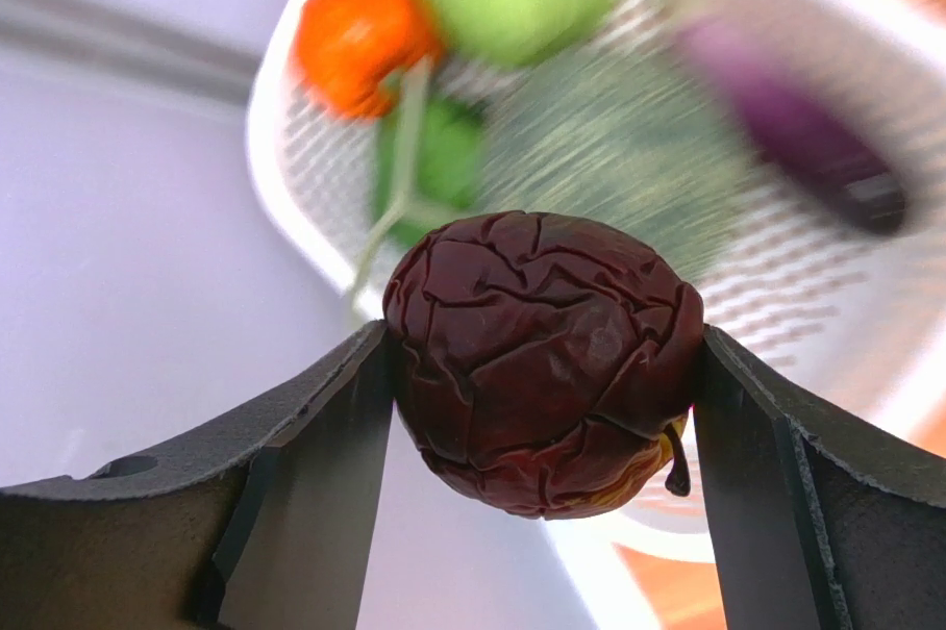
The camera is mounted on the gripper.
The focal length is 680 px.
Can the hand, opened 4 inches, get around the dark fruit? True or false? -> True
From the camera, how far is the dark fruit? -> 4.6 inches
